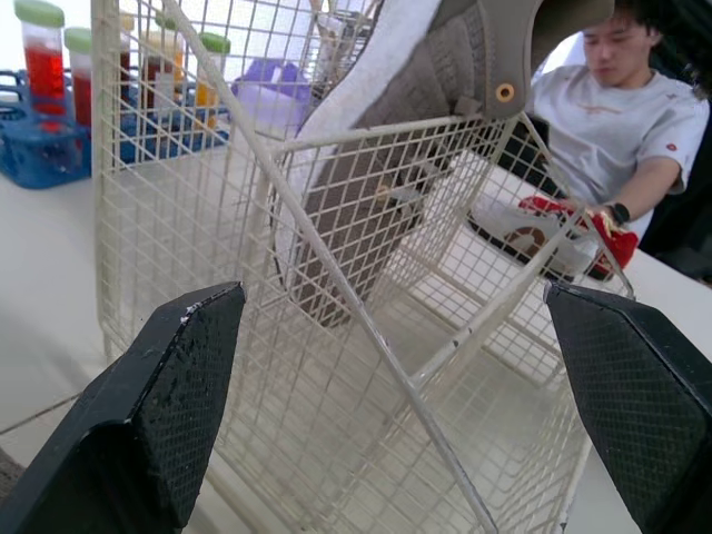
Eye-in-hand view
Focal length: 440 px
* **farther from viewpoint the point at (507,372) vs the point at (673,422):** the point at (507,372)
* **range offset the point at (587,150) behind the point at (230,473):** 85.6 centimeters
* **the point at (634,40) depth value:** 97.1 centimeters
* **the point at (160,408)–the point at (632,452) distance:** 7.3 centimeters
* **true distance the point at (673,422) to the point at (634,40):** 119.4 centimeters
